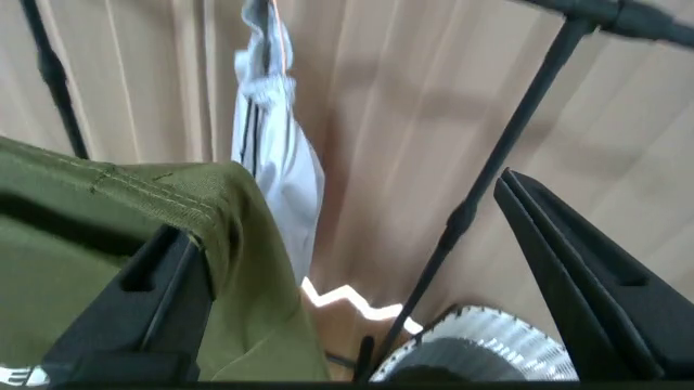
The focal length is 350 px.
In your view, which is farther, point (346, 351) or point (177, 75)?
point (346, 351)

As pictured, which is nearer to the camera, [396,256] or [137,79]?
[137,79]

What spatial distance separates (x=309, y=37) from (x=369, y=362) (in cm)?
94.2

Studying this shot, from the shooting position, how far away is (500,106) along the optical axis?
2.477 feet

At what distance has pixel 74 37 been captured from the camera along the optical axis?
761 millimetres

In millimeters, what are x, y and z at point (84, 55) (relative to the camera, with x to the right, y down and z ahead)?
(-599, -324, 798)

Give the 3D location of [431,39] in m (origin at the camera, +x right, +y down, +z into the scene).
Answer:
(0.167, -0.302, 0.673)

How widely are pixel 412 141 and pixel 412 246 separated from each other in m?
0.385

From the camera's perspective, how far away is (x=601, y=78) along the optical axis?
0.684 m

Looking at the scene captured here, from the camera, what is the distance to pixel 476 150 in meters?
0.830

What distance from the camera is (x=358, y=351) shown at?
1146 mm

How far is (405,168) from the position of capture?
884mm

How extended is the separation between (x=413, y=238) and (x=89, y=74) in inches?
37.44

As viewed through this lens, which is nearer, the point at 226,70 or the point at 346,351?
the point at 226,70

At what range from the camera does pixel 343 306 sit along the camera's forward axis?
4.075 feet

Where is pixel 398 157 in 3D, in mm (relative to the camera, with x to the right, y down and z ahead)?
(134, -95, 866)

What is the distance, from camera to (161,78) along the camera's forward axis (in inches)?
31.39

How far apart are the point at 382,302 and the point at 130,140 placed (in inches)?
37.95

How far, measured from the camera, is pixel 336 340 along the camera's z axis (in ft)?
3.792

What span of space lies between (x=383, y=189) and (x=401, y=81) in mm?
302

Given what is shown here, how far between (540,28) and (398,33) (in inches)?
10.21
